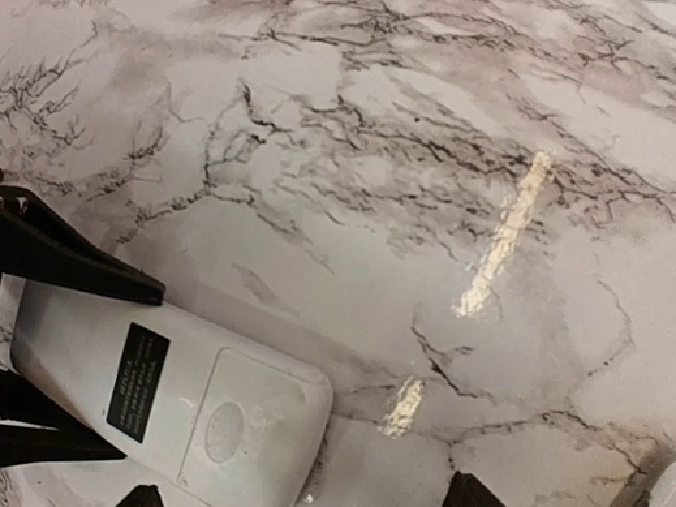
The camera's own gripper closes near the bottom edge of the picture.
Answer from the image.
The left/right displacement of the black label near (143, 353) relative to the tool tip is 5.0 centimetres left.
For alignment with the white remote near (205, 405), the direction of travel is left.
